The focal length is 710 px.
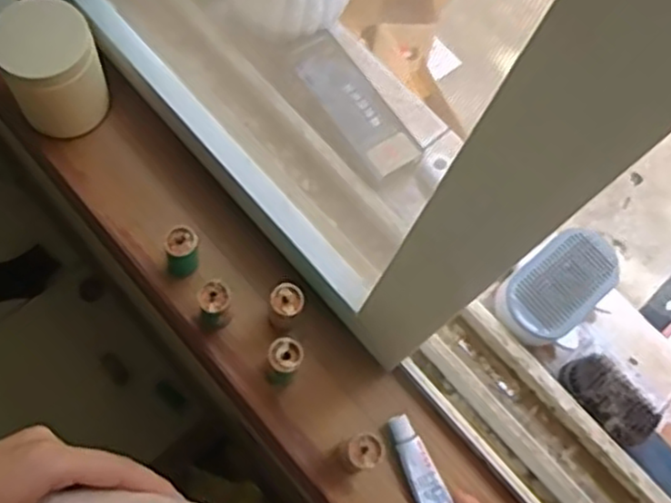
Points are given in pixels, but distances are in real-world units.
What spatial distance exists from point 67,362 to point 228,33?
951 millimetres

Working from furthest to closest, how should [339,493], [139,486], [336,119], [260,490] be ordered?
[260,490]
[336,119]
[339,493]
[139,486]

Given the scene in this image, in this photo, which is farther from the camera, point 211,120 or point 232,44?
point 232,44

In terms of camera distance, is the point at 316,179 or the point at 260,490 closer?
the point at 316,179

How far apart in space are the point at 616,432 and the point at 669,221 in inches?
67.79

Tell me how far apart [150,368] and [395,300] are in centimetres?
104.4

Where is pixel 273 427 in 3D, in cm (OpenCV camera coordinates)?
(-4.6, 12.6, 53.0)

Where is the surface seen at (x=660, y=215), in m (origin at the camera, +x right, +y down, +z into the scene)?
(0.925, -0.109, 2.079)

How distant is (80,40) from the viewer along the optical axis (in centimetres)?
49.1

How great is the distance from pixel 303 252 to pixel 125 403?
96.7cm

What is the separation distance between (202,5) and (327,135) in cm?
16.9

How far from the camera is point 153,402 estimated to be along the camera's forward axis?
1.38 m

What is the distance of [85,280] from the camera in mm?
1401

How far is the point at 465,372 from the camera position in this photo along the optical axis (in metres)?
0.54

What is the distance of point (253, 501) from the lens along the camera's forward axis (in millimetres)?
1076

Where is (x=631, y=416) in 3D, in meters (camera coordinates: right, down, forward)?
(0.213, 0.118, 0.541)

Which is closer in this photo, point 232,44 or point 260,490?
point 232,44

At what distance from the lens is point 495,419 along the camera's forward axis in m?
0.54

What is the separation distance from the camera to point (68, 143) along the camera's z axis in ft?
1.88

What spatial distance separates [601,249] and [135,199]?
1.242 ft

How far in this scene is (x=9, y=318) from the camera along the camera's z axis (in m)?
1.39

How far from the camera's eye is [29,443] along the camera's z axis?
0.38 m

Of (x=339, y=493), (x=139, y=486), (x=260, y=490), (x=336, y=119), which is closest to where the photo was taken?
(x=139, y=486)
